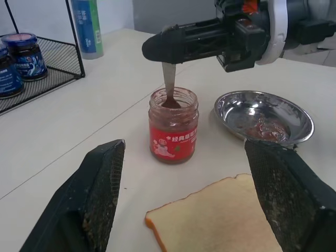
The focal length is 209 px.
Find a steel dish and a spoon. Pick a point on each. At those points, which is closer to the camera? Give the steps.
Steel dish: at (265, 113), depth ≈ 33.5 cm
Spoon: at (168, 84), depth ≈ 22.3 cm
Depths: 22.3 < 33.5
Closer to the camera: spoon
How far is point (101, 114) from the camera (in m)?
0.334
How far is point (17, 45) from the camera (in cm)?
37.9
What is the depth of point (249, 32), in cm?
14.6
